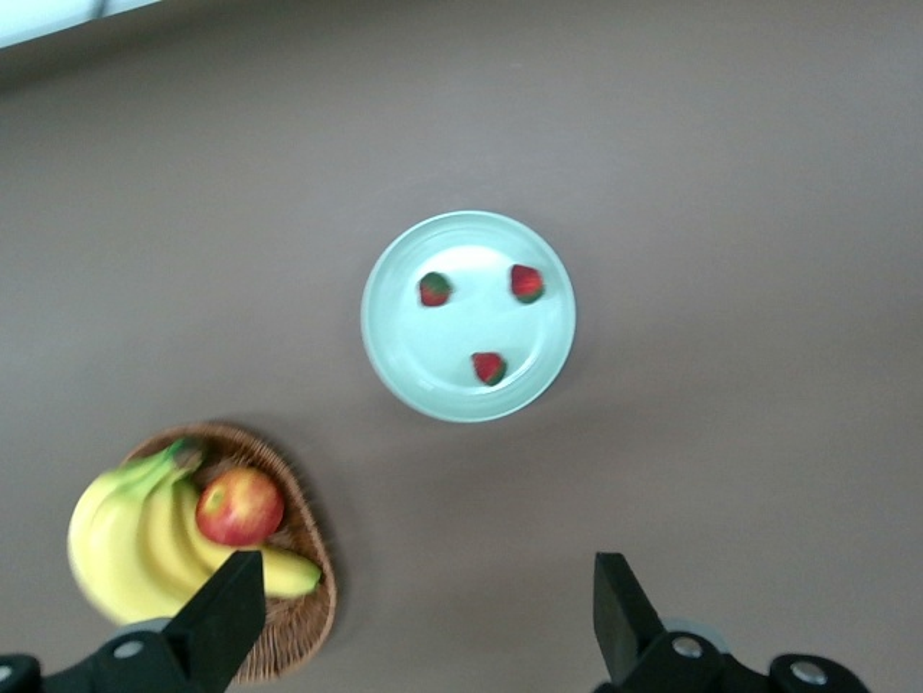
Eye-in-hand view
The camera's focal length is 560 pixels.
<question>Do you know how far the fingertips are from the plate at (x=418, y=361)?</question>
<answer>Around 15.2 inches</answer>
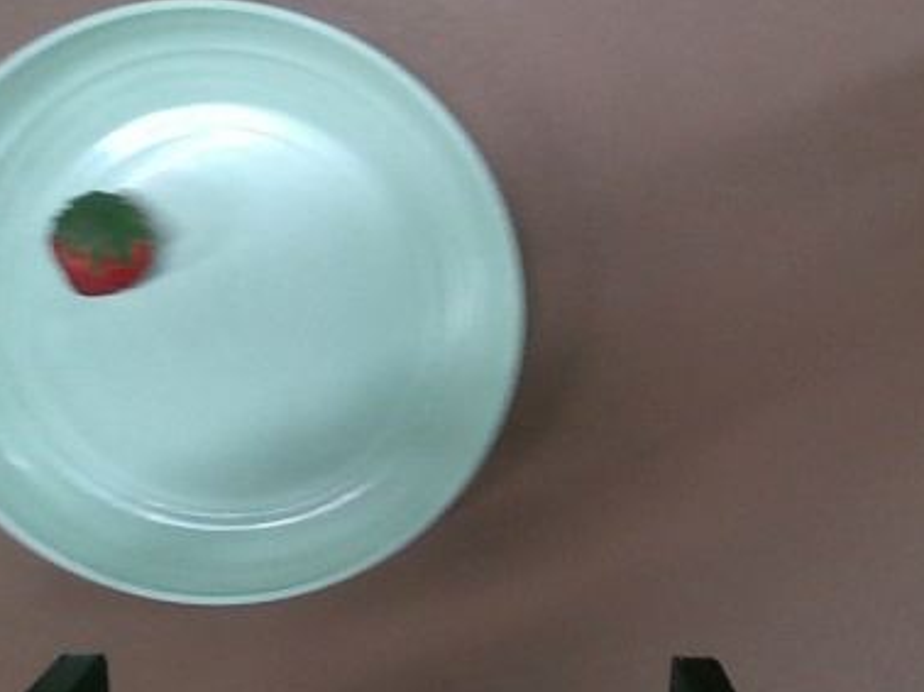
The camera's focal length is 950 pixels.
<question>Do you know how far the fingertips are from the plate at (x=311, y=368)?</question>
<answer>Around 6.7 inches</answer>
